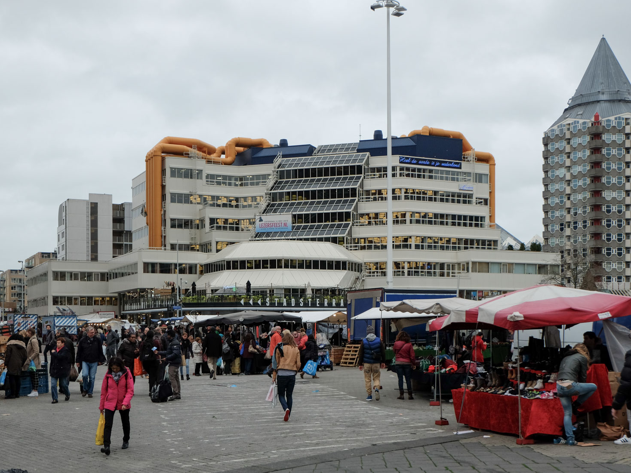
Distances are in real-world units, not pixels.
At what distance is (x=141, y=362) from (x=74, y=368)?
1744 millimetres

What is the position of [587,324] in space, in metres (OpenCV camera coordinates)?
(8.63, 2.80, 23.56)

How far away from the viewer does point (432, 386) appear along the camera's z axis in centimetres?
1758

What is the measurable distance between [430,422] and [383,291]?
1500 centimetres

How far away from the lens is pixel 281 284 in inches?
2800

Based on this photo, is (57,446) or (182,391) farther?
(182,391)

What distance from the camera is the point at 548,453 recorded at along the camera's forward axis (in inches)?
405

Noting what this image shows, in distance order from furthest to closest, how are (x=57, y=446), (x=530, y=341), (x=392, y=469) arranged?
(x=530, y=341) > (x=57, y=446) > (x=392, y=469)

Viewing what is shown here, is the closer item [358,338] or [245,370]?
[245,370]

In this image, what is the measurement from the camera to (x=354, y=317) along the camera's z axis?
2698cm

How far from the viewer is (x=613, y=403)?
7.72 m

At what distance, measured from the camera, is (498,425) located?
12042 mm

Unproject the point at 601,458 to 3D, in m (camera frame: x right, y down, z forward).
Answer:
(3.77, 2.92, 9.76)

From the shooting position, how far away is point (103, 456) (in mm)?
10625

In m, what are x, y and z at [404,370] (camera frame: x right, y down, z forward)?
(2.13, 3.21, 17.89)

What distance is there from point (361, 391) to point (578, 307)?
988 cm

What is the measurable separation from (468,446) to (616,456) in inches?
81.6

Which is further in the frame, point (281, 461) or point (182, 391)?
point (182, 391)

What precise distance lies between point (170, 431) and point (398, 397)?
7.07 metres

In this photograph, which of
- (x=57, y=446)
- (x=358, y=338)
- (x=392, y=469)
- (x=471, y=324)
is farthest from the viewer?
(x=358, y=338)

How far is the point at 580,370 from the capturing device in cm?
1116

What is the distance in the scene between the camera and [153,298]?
75.3 m

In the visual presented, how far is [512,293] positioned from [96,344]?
10551 mm
